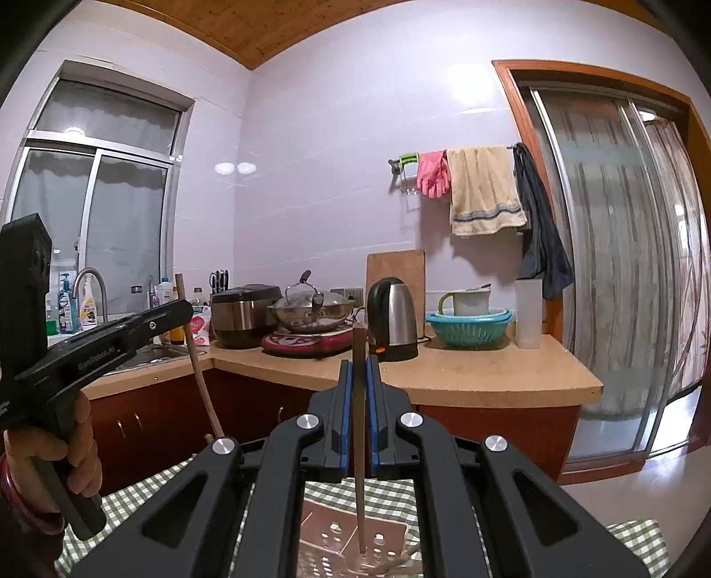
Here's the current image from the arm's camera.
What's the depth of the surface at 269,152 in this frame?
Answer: about 147.6 centimeters
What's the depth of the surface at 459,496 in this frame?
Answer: about 4.9 centimeters
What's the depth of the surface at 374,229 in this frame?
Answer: about 119.1 centimeters
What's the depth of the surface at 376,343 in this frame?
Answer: about 76.2 centimeters
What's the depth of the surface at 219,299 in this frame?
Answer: about 98.4 centimeters
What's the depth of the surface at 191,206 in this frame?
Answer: about 133.5 centimeters
